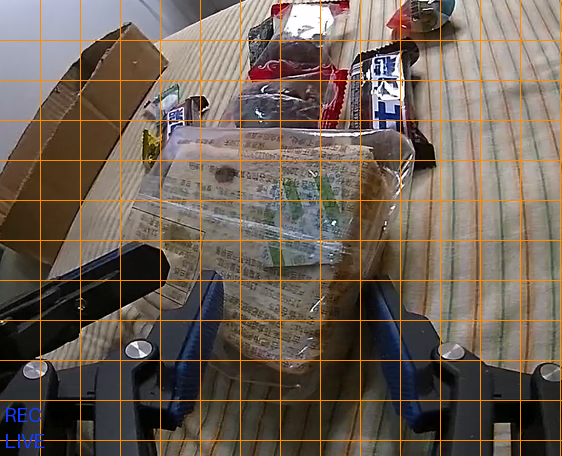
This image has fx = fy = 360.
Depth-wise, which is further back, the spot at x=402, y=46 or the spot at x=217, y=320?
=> the spot at x=402, y=46
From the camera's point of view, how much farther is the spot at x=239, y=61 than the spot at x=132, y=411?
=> about 20.8 cm
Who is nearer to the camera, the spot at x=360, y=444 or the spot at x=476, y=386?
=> the spot at x=476, y=386
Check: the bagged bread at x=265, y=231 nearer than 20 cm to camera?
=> yes
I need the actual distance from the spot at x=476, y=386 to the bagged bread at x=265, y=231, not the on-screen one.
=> about 8.0 cm
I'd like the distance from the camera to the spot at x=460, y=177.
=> about 13.1 cm
